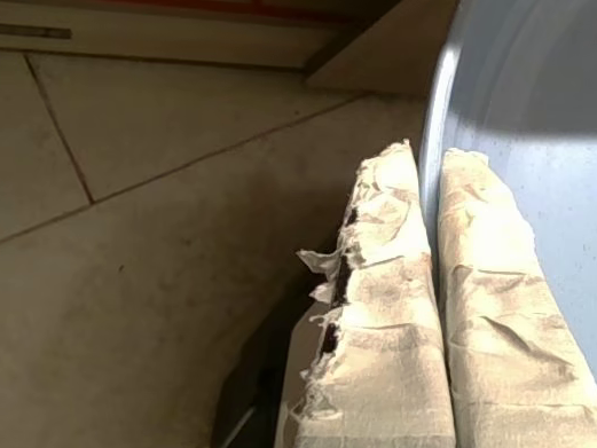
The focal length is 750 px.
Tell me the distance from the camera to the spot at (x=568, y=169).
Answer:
151 millimetres
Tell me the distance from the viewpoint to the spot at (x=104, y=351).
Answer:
655 millimetres
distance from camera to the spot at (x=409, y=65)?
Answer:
602 millimetres
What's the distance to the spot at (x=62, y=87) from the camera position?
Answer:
653 millimetres
